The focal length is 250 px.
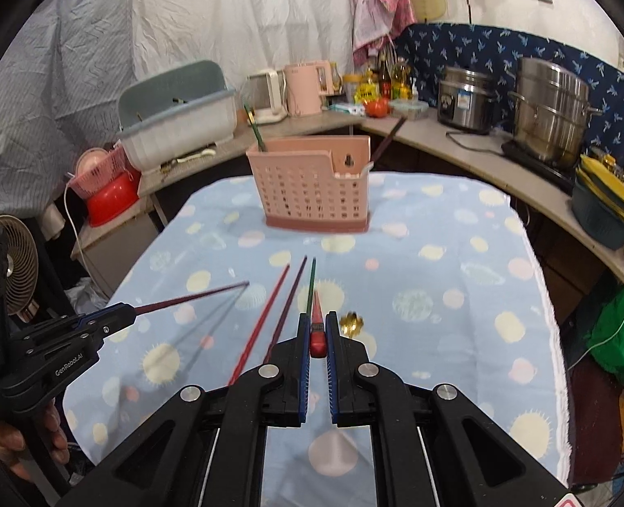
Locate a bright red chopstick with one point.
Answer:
(317,311)

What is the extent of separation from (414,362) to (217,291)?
0.938 ft

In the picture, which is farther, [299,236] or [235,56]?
[235,56]

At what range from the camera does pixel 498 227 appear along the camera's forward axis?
0.365m

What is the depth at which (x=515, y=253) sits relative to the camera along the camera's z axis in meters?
0.318

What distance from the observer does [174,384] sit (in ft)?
0.822

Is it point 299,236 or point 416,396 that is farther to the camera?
point 299,236

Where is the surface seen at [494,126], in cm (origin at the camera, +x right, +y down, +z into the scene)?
(88.8, -63.5, 89.0)

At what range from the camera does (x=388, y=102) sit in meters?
0.918

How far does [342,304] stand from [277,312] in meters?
0.085

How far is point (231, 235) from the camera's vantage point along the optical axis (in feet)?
1.487

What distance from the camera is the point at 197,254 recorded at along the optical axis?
428 mm

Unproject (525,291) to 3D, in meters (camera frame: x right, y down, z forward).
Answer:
(0.307, 0.052, 0.266)

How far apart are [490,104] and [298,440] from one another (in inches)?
44.82

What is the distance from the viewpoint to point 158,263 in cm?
42.8

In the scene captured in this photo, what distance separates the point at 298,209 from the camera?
417 millimetres

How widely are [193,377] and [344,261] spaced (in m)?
0.263

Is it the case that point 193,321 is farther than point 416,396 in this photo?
Yes
